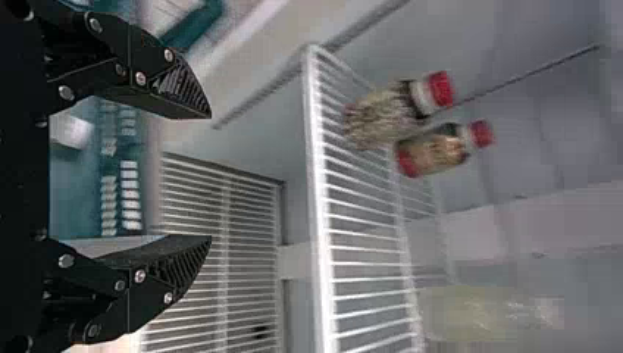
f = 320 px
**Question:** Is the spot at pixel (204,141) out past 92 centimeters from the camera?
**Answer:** no

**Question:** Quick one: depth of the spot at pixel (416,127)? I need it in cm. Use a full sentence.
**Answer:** The camera is separated from the spot at pixel (416,127) by 35.9 centimeters.

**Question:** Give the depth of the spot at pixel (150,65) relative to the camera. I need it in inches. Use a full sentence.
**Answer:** In camera coordinates, the spot at pixel (150,65) has a depth of 5.1 inches.

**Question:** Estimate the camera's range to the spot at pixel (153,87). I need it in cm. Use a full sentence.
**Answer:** The spot at pixel (153,87) is at a depth of 13.1 centimeters.

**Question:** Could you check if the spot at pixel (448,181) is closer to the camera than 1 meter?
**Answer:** yes

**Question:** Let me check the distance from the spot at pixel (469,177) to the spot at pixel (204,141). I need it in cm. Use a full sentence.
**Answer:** The spot at pixel (469,177) and the spot at pixel (204,141) are 52.0 centimeters apart.

